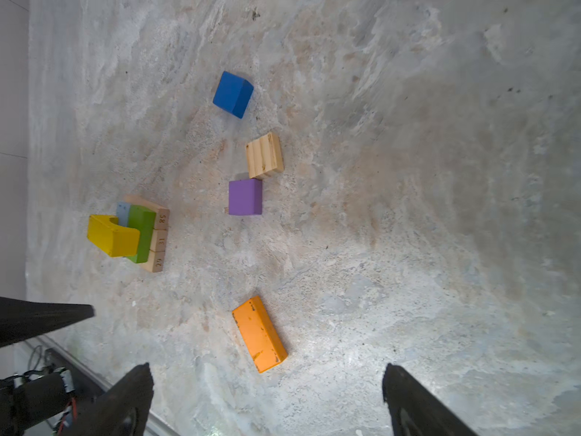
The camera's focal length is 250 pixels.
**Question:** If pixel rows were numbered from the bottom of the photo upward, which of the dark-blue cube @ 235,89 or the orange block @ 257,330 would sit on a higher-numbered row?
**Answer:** the dark-blue cube

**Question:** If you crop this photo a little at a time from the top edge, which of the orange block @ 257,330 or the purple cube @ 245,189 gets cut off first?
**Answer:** the purple cube

